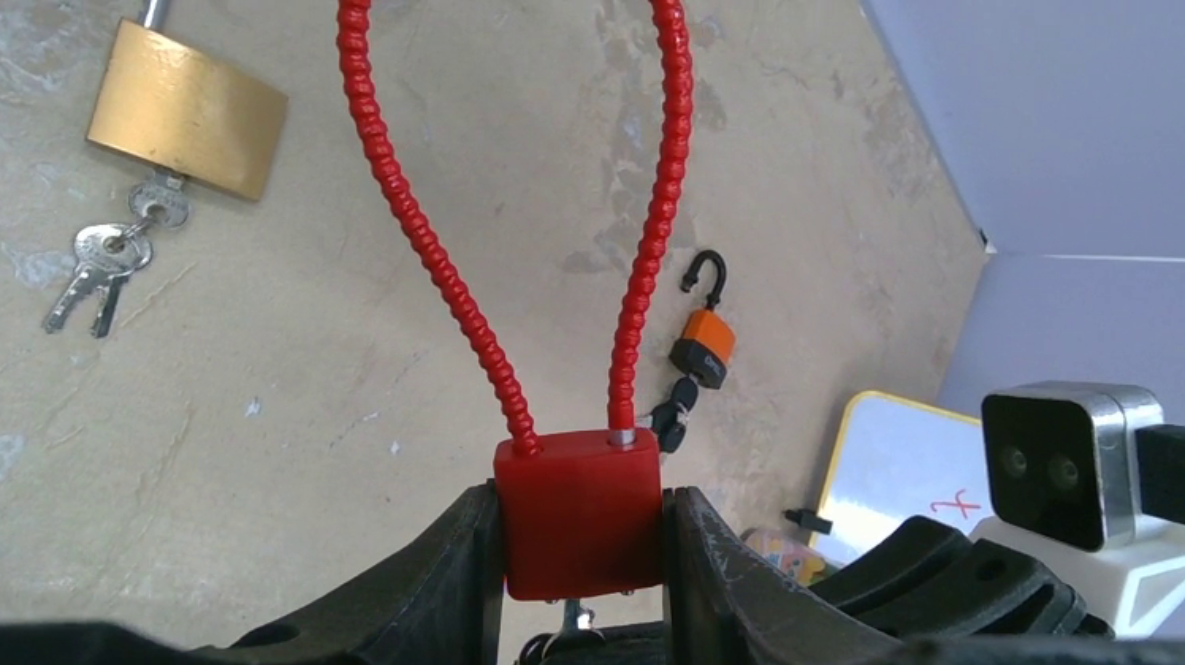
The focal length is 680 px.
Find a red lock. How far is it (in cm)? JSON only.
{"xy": [580, 491], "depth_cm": 13.4}
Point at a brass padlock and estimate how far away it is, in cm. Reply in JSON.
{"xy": [189, 114], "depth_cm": 24.8}
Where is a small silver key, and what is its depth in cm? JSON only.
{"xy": [114, 252], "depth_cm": 25.1}
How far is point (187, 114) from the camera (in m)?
0.248
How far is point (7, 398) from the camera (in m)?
0.240
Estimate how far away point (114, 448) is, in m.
0.265
